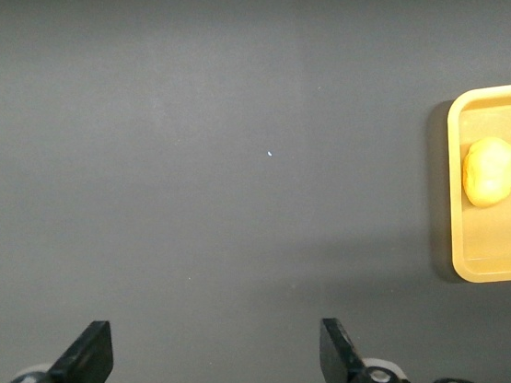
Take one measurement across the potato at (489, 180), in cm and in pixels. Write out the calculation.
Real size ≈ 9.0 cm
Edges: (488, 206), (492, 136)
Size in pixels = √((492 - 488)² + (206 - 136)²) = 70 px
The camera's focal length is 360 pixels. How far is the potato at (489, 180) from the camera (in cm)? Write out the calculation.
Distance = focal length · real size / size in pixels = 360 · 9.0 / 70 = 46.3 cm
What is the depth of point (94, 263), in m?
0.559
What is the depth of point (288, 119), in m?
0.509
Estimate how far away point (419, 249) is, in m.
0.521
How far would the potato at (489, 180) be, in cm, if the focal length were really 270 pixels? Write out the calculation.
Distance = focal length · real size / size in pixels = 270 · 9.0 / 70 = 34.7 cm
